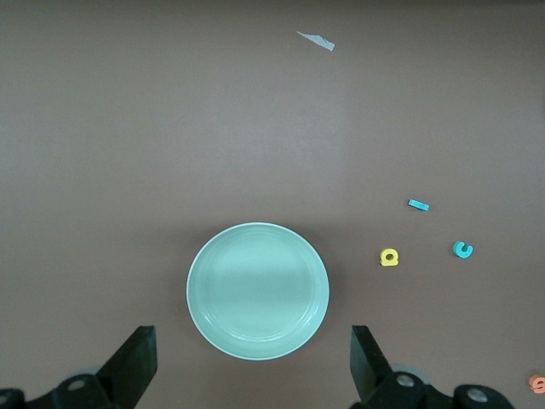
1. What's the camera depth reading for the spot at (312, 149)? Tell me briefly.
Approximately 46.5 cm.
2. More than 80 cm between the camera and the spot at (243, 185)? Write 1 for yes and 0 for no.
0
3. i need the depth for the spot at (480, 135)
Tell me briefly.
I'd say 46.7 cm.
4. Would the spot at (286, 122) be more than 22 cm from the camera in this shot? Write 1 for yes and 0 for no.
1
5. From this vantage point, how far off is the spot at (436, 345)? Tell me briefly.
It's about 49.8 cm away.
6. Looking at this photo, what's the depth of the spot at (358, 269)? Tell me briefly.
The spot at (358, 269) sits about 48.4 cm away.
7. Estimate how far from the lens the spot at (294, 134) is. Tell me briefly.
46.3 cm or so.
